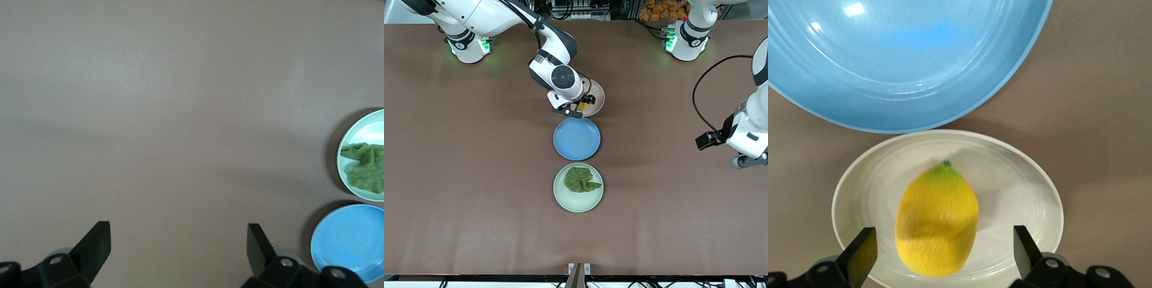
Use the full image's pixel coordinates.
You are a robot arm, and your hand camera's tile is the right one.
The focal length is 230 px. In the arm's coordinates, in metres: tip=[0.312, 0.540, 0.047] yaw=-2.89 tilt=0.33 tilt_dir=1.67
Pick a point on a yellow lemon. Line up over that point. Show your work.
Yellow lemon: at (937, 222)
Where the gripper would land: (946, 229)
Error right in the picture ≈ -0.006 m
Error up in the picture ≈ 0.006 m
Picture right, in the arm's axes = (cos(yaw), sin(yaw)) = (cos(-2.89), sin(-2.89)) = (-0.969, -0.249)
Picture up, in the arm's axes = (-sin(yaw), cos(yaw)) = (0.249, -0.969)
Move = error right × picture right + error up × picture up = -0.006 × (-0.969, -0.249) + 0.006 × (0.249, -0.969) = (0.007, -0.004) m
Goal = tip + move = (0.312, 0.540) + (0.007, -0.004) = (0.319, 0.536) m
Distance to move = √(0.007² + (-0.004)²) = 0.008 m
Lined up already (within 0.02 m)? 0.008 < 0.02, so yes
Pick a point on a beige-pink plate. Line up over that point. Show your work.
Beige-pink plate: at (1026, 187)
Where the gripper would land: (946, 229)
Error right in the picture ≈ 0.063 m
Error up in the picture ≈ 0.011 m
Picture right, in the arm's axes = (cos(yaw), sin(yaw)) = (cos(-2.89), sin(-2.89)) = (-0.969, -0.249)
Picture up, in the arm's axes = (-sin(yaw), cos(yaw)) = (0.249, -0.969)
Move = error right × picture right + error up × picture up = 0.063 × (-0.969, -0.249) + 0.011 × (0.249, -0.969) = (-0.058, -0.026) m
Goal = tip + move = (0.312, 0.540) + (-0.058, -0.026) = (0.254, 0.514) m
Distance to move = √((-0.058)² + (-0.026)²) = 0.064 m
Lined up already (within 0.02 m)? 0.064 ≥ 0.02, so no
